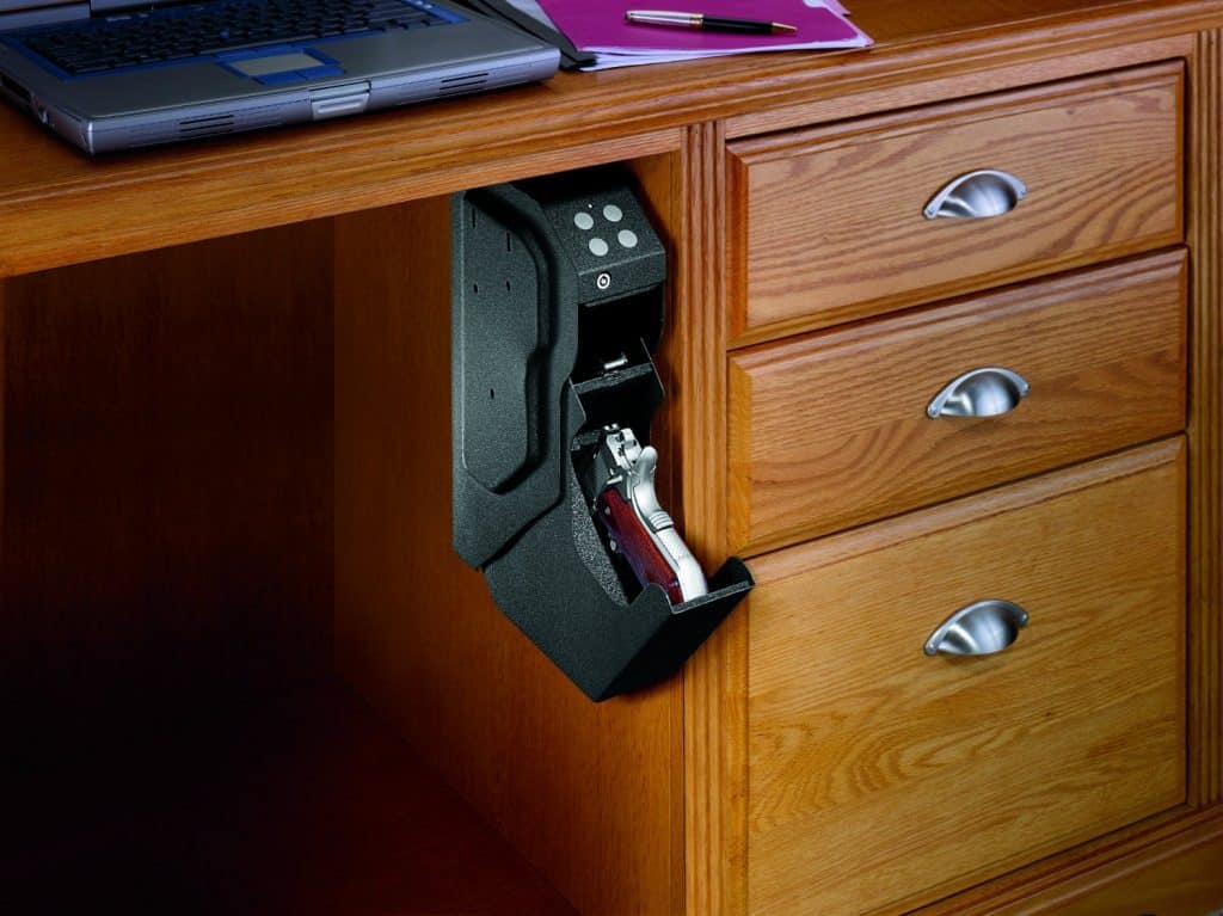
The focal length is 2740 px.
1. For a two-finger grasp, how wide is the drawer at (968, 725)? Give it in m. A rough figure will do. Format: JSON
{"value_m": 0.3}
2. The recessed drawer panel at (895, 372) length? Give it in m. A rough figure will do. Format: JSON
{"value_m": 0.4}
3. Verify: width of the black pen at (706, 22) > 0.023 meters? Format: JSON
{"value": false}
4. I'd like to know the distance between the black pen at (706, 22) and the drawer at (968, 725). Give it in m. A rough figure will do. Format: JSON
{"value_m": 0.6}
